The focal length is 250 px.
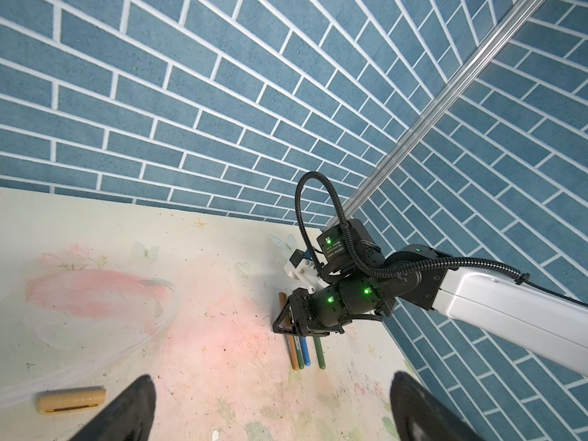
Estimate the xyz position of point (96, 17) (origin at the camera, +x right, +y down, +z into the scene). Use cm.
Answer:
(-23.7, -22.6, 29.3)

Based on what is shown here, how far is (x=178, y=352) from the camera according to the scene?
1.078 ft

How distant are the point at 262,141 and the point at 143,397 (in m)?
0.502

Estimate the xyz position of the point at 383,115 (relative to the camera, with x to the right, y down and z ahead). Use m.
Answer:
(0.217, -0.239, 0.661)

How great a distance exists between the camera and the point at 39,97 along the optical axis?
1.006ft

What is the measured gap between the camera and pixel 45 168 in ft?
1.176

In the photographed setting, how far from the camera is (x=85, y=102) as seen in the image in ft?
1.101

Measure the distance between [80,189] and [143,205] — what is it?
0.102 meters

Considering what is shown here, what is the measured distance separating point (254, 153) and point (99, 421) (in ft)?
1.689

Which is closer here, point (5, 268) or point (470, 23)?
point (5, 268)

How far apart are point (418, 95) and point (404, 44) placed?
161mm

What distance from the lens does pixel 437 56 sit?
2.026 ft

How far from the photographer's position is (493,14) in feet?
2.010

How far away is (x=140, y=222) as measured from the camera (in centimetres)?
44.2

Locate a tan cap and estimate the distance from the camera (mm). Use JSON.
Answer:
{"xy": [72, 399], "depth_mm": 225}

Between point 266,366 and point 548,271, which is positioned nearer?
point 266,366

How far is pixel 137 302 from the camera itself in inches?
13.44

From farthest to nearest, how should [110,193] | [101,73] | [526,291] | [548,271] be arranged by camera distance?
[548,271] → [110,193] → [101,73] → [526,291]
